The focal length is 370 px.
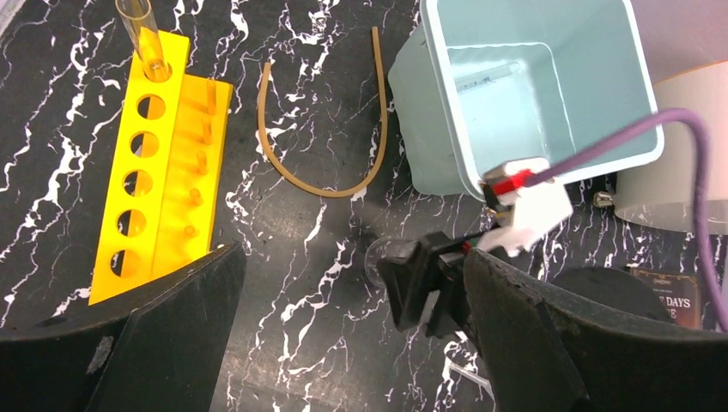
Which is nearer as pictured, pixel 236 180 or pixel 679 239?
pixel 236 180

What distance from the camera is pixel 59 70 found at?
35.8cm

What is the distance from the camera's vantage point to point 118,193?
0.287 metres

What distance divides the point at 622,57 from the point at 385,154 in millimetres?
311

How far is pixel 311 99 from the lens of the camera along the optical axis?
0.442 metres

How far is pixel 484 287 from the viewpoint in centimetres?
12.5

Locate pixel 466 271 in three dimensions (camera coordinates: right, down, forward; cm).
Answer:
(4.3, 2.4, 14.6)

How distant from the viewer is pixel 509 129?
53.8 cm

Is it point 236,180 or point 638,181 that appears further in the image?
point 638,181

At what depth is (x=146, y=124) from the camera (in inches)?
11.72

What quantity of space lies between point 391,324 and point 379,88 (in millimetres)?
295

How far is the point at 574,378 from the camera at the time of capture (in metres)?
0.074

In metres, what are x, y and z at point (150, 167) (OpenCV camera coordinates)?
(-0.166, -0.034, 0.296)

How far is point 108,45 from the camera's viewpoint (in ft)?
1.227

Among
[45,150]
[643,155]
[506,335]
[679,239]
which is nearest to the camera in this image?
[506,335]

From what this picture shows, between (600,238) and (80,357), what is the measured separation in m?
0.678

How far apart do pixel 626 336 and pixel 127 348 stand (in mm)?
93

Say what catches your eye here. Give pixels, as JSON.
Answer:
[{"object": "dark book", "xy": [666, 297]}]
